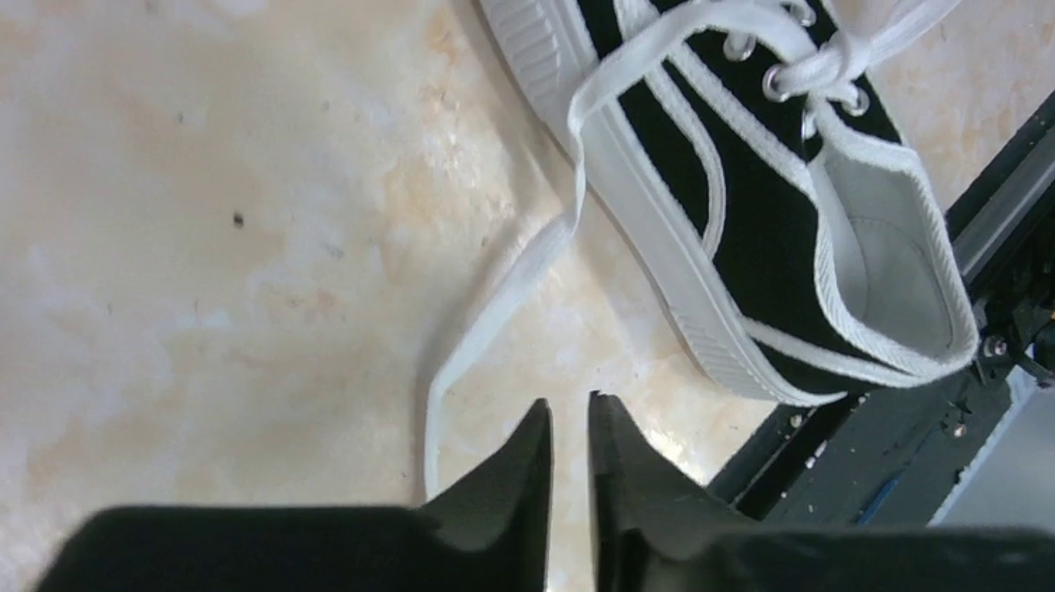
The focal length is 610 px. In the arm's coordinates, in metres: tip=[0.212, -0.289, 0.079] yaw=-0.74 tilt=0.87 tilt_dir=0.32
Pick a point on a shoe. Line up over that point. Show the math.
Shoe: pixel (754, 174)
Going straight down, the gripper lands at: (479, 364)
Error right in the picture: about 0.057 m
Error up in the picture: about 0.060 m
Picture right, in the arm's axes = (cos(yaw), sin(yaw)) = (cos(-0.74), sin(-0.74)) = (0.738, -0.674)
Picture up, in the arm's axes = (-sin(yaw), cos(yaw)) = (0.674, 0.738)
Move = error right * picture right + error up * picture up = 0.057 * (0.738, -0.674) + 0.060 * (0.674, 0.738) = (0.083, 0.006) m
Target = tip + move = (0.212, -0.289) + (0.083, 0.006) = (0.295, -0.283) m
Length of the move = sqrt(0.083^2 + 0.006^2) = 0.083 m
Lined up to begin with (within 0.02 m)? 0.083 >= 0.02, so no
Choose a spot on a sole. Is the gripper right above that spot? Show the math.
Sole: pixel (540, 34)
Going straight down, the gripper lands at: (479, 364)
Error right in the picture: about 0.008 m
Error up in the picture: about 0.099 m
Picture right, in the arm's axes = (cos(yaw), sin(yaw)) = (cos(-0.74), sin(-0.74)) = (0.738, -0.674)
Picture up, in the arm's axes = (-sin(yaw), cos(yaw)) = (0.674, 0.738)
Move = error right * picture right + error up * picture up = 0.008 * (0.738, -0.674) + 0.099 * (0.674, 0.738) = (0.073, 0.068) m
Target = tip + move = (0.212, -0.289) + (0.073, 0.068) = (0.285, -0.221) m
Length of the move = sqrt(0.073^2 + 0.068^2) = 0.100 m
Lined up (within 0.02 m)? 0.100 >= 0.02, so no
